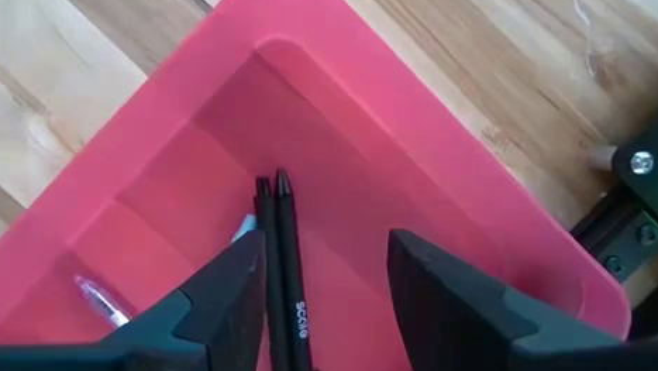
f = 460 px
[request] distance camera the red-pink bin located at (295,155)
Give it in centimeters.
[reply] In camera coordinates, the red-pink bin located at (295,155) has a depth of 21.9 cm.
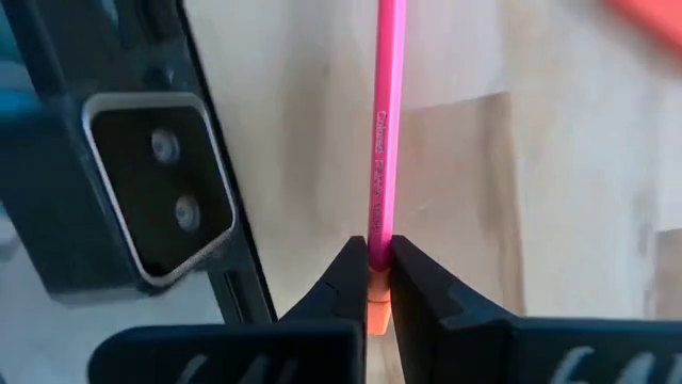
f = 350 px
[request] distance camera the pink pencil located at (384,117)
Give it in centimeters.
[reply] In camera coordinates, the pink pencil located at (384,117) has a depth of 9.3 cm.
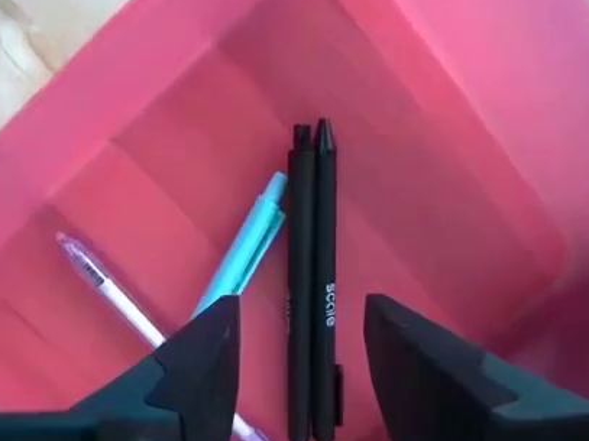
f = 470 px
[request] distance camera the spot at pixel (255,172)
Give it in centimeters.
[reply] In camera coordinates, the spot at pixel (255,172) has a depth of 18.4 cm.
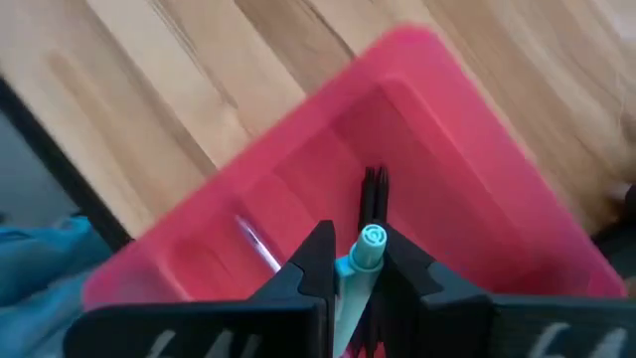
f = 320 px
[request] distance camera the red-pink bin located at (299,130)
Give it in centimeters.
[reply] In camera coordinates, the red-pink bin located at (299,130) has a depth of 23.6 cm.
